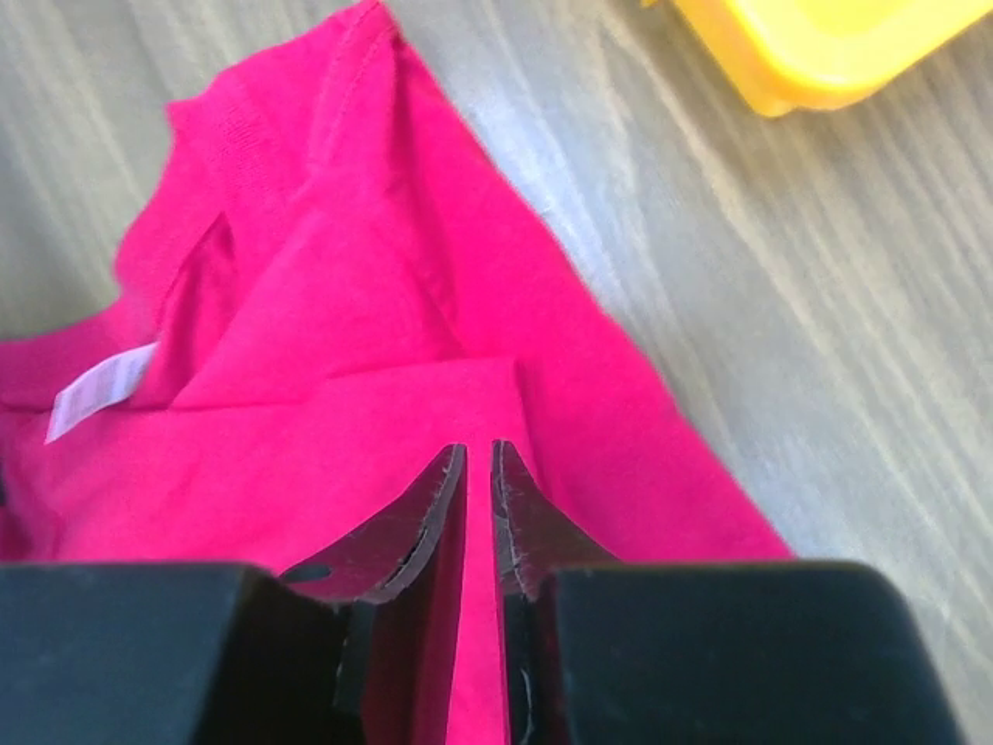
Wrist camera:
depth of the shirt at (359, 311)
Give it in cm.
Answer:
It's 19.2 cm away.
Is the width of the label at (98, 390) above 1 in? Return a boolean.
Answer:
False
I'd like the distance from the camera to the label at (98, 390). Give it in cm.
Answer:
Estimated at 19.9 cm.
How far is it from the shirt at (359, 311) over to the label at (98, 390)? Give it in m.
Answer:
My estimate is 0.091 m.
